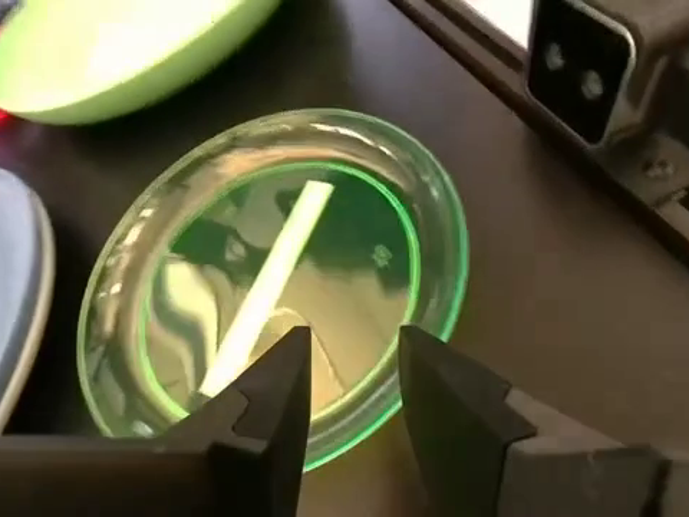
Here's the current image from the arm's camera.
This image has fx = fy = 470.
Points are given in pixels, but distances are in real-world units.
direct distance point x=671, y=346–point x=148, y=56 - 33.5 centimeters
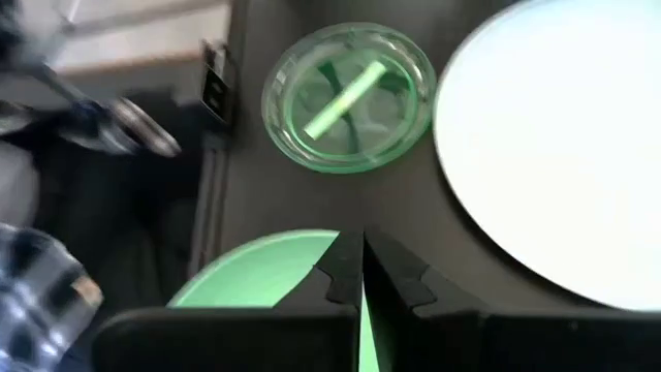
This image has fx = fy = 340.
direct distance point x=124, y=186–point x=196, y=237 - 11.4 centimeters
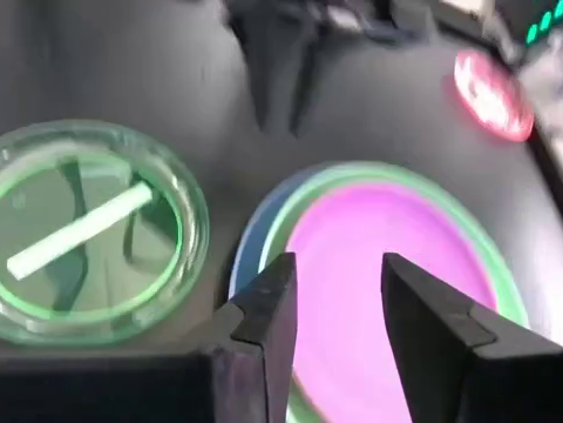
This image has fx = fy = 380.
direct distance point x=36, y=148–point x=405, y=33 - 27.1 centimeters
